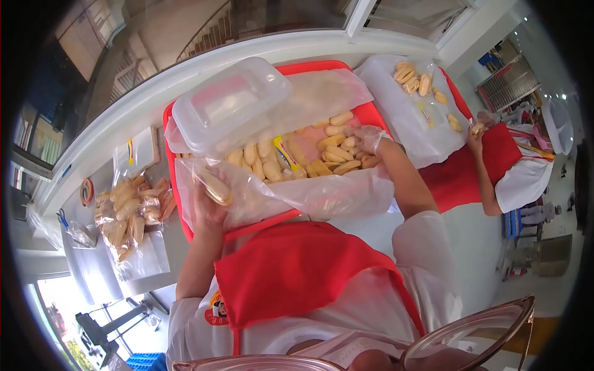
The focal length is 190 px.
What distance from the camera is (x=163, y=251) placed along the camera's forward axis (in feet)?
1.42

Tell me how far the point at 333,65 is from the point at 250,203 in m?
0.52

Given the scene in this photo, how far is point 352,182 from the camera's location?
430 mm

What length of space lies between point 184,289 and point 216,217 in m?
0.17

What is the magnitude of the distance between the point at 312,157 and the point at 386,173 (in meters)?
0.21

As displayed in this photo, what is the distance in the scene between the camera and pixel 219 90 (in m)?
0.39

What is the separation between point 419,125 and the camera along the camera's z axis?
0.54 m

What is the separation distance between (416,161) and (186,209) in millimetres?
719

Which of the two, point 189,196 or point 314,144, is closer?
point 189,196

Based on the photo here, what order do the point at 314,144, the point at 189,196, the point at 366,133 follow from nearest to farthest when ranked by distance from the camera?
the point at 189,196, the point at 366,133, the point at 314,144

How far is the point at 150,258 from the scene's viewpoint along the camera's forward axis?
1.351 feet

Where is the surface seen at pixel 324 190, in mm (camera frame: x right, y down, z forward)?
(51, 7, 401)

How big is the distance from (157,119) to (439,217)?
2.652ft

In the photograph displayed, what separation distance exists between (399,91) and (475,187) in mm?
589

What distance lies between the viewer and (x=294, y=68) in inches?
20.54

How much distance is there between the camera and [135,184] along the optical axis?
0.40 meters

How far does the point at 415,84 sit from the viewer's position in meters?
0.57

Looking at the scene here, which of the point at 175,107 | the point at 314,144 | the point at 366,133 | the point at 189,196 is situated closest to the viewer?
the point at 175,107

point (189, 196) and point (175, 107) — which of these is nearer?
point (175, 107)

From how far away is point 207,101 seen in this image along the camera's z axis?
396 millimetres

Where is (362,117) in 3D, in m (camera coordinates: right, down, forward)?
(0.201, -0.227, 0.565)

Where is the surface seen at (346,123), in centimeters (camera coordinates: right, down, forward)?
(15.3, -21.4, 60.0)
